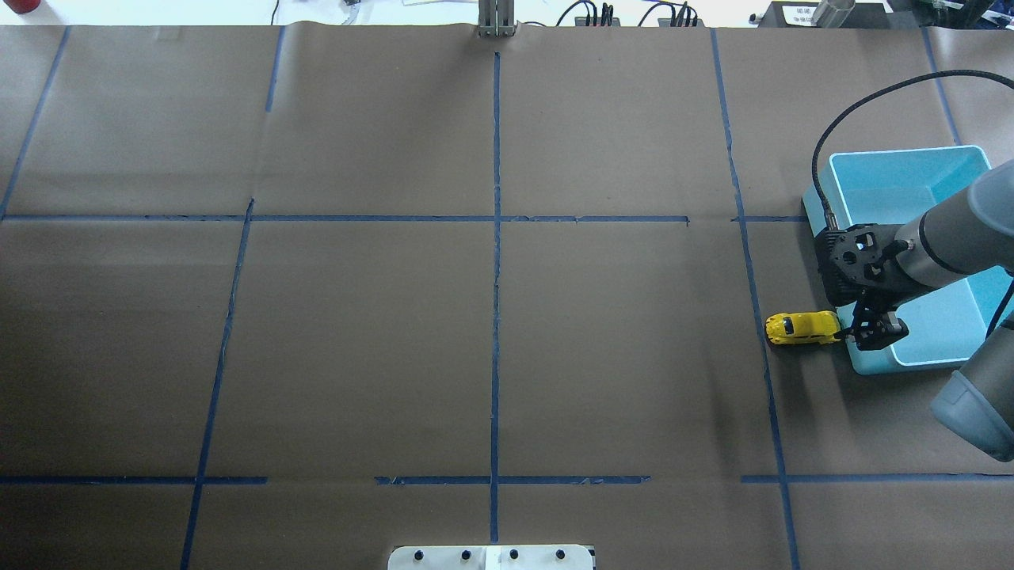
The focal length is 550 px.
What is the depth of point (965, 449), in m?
0.781
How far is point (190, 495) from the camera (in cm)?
74.3
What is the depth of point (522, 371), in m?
0.811
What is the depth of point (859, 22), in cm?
107.8
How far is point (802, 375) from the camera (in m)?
0.814
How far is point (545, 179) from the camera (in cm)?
92.7
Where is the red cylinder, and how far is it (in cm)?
(22, 6), 116.5 cm
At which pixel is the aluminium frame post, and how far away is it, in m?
(496, 17), 0.993 m
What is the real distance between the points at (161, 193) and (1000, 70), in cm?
149.7
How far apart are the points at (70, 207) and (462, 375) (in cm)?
69.6
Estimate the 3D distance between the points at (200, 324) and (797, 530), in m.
0.890
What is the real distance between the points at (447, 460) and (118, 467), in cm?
44.8
